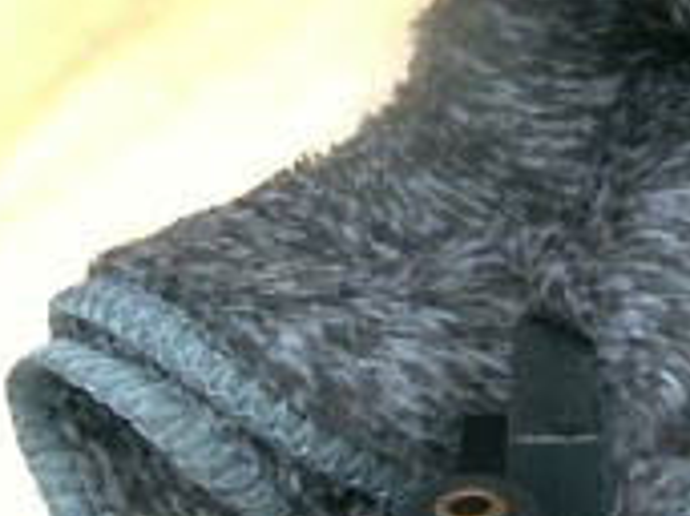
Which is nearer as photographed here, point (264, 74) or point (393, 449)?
point (393, 449)

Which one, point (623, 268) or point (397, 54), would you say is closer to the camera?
point (623, 268)

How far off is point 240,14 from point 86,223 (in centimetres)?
6.2

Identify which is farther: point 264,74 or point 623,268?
point 264,74

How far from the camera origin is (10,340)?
215 millimetres

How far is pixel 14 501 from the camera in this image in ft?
0.670

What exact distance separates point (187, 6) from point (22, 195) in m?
0.060

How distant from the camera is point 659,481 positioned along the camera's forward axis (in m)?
0.080

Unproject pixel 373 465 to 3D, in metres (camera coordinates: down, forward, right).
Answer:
(0.027, 0.113, 0.004)

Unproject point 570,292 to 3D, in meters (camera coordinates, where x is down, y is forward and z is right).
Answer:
(0.004, 0.105, 0.028)

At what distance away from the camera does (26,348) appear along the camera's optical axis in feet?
0.702

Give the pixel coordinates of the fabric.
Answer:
(663, 441)

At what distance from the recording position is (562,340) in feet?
0.320

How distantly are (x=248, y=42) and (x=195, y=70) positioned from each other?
14 millimetres

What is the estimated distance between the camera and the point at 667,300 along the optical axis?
0.091 meters

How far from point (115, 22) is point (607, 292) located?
172mm

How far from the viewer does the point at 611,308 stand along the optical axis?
0.094 meters

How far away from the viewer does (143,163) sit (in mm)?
222
